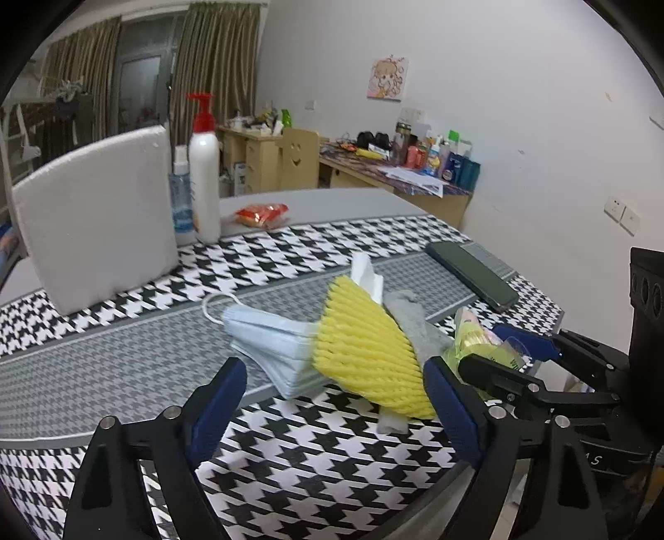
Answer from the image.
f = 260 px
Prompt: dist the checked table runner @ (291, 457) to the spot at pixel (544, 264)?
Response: about 45.3 in

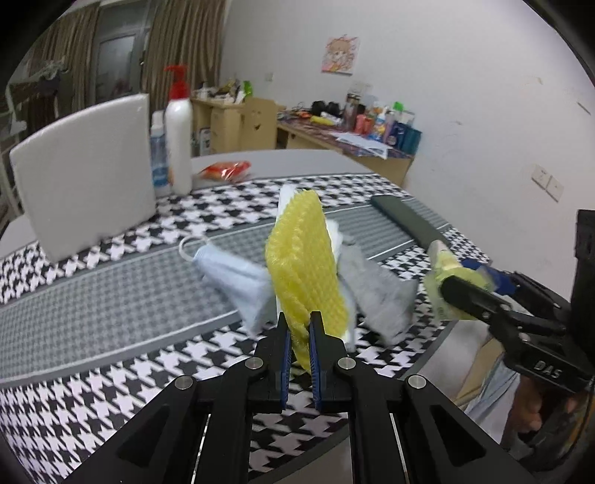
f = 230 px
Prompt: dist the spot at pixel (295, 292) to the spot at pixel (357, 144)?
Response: about 34.6 in

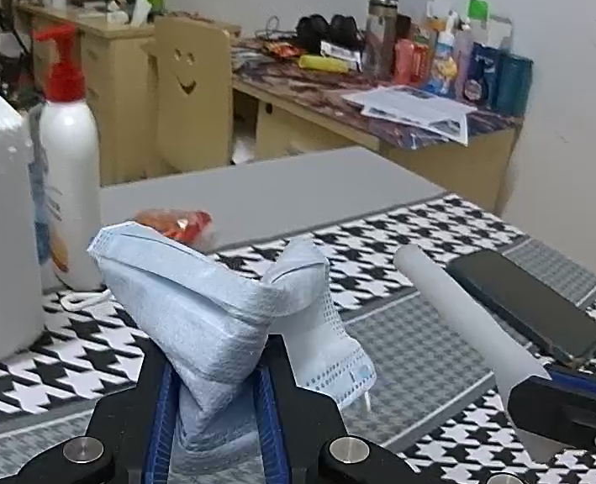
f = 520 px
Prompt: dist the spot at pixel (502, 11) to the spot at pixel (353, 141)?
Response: about 24.8 in

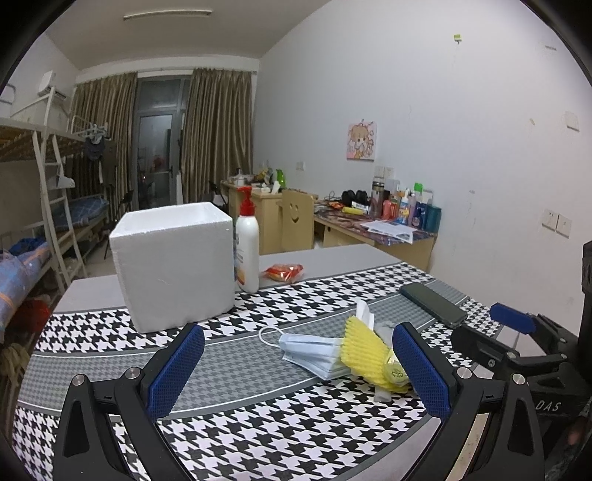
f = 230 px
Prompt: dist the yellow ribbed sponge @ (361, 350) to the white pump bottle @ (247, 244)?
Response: about 10.3 in

